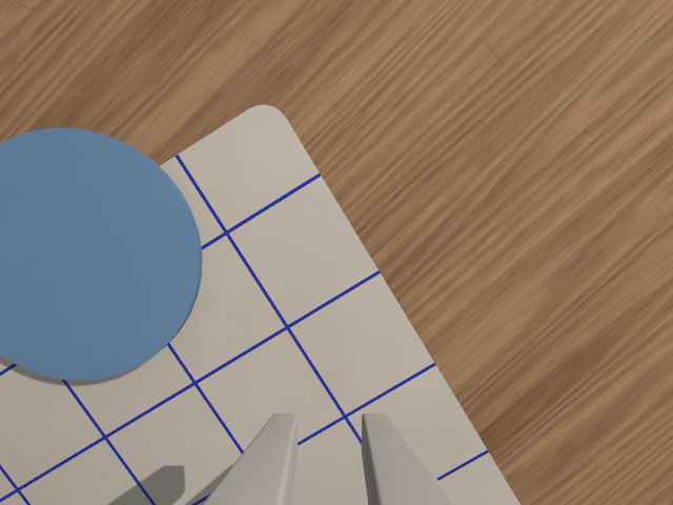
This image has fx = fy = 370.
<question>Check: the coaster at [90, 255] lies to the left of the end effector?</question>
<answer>yes</answer>
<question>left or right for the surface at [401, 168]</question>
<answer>right</answer>
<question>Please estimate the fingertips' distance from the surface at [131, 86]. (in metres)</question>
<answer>0.147</answer>
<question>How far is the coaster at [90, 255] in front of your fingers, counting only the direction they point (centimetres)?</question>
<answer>3.9</answer>
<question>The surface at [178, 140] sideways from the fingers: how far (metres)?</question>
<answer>left 0.060</answer>
